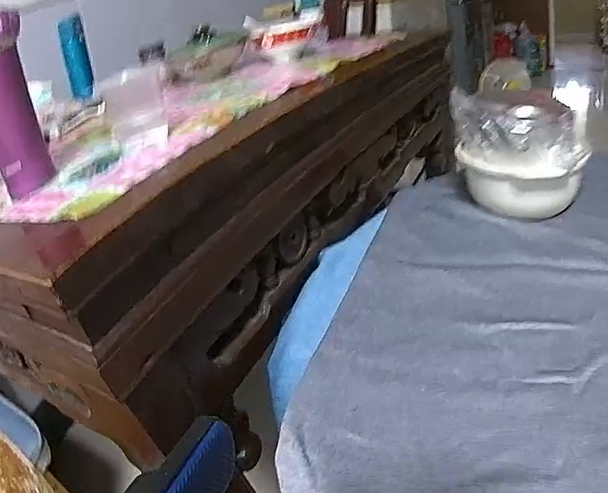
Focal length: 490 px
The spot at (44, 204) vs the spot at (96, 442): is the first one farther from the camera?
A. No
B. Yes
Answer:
A.
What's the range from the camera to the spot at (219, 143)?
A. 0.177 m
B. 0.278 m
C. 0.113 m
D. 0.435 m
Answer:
D.
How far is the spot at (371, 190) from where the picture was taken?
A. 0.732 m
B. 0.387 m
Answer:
A.
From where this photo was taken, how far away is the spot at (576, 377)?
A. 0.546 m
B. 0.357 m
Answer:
B.
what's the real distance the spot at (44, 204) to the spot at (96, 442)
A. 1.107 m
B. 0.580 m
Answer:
A.
